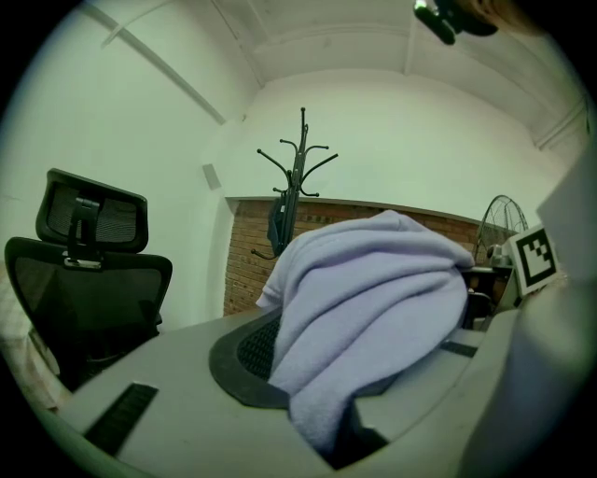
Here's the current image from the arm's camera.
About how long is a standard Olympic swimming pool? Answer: 50 metres
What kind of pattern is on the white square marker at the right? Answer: A black and white blocky pattern
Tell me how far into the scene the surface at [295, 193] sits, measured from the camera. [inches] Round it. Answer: 24 inches
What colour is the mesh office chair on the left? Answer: Black
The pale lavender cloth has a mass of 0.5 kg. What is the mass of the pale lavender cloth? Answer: The pale lavender cloth has a mass of 0.5 kg.
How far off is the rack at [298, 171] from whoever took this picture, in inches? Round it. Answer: 24 inches
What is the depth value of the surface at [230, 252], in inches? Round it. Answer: 47 inches
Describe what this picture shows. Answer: A fisheye view of a room with a pale lavender cloth draped over something on a grey table, a black mesh office chair on the left, and a dark coat stand in front of a wall that is brick below and white above.
